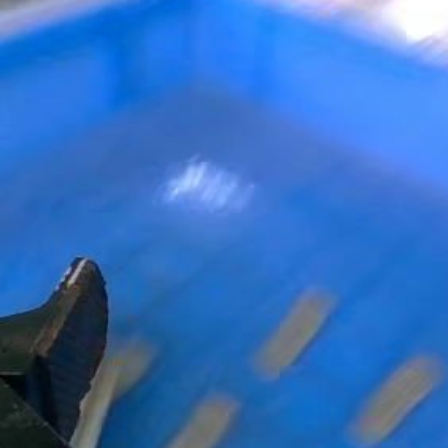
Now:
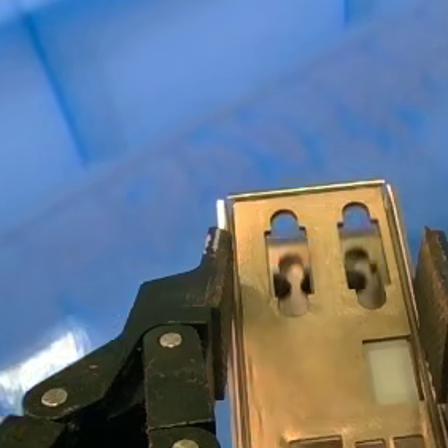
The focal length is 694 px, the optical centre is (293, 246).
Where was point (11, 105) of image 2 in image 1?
out of view
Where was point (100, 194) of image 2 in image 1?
out of view
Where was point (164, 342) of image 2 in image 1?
on the gripper
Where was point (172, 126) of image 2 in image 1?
out of view
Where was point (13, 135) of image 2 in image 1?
out of view
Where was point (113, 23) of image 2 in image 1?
out of view
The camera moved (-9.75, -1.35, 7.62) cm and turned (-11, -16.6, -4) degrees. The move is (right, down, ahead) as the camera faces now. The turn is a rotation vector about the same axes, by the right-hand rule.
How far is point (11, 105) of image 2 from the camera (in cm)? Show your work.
In image 1: out of view, so can't triangulate
Depth: about 22.1 cm
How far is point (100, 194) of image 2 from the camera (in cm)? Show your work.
In image 1: out of view, so can't triangulate
Depth: about 25.2 cm
